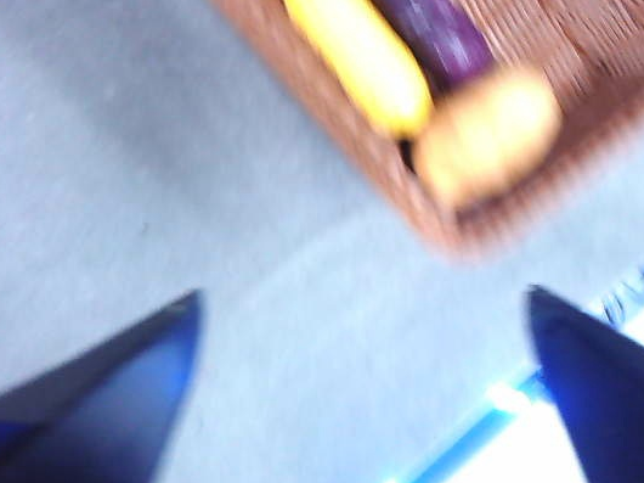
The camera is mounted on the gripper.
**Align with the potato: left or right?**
right

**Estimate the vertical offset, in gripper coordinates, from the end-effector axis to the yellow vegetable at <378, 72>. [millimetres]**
Move the gripper 24 mm up.

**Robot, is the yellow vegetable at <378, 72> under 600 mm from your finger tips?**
yes

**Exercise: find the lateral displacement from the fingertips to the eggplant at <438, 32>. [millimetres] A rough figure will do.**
That's 45 mm right.

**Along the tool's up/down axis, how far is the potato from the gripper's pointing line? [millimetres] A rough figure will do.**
Nudge it 7 mm up.

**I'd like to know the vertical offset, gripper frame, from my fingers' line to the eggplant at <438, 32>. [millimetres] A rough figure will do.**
Approximately 46 mm up.

